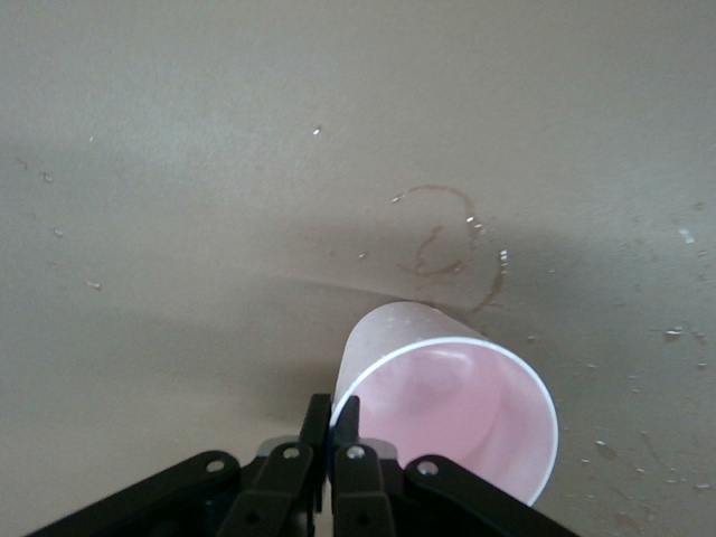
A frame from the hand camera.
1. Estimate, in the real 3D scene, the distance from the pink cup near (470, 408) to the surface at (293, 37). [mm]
186 mm
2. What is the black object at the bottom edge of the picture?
A robot gripper
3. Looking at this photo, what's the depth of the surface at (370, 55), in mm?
201 mm
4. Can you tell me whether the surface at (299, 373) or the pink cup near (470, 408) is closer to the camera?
The pink cup near (470, 408)
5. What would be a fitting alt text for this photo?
Gripper holding a pink cup over a wet surface
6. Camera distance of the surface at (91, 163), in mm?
209 mm
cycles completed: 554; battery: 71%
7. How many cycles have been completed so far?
So far, 554 cycles have been completed.
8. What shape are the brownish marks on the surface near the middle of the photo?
Curved, broken arcs
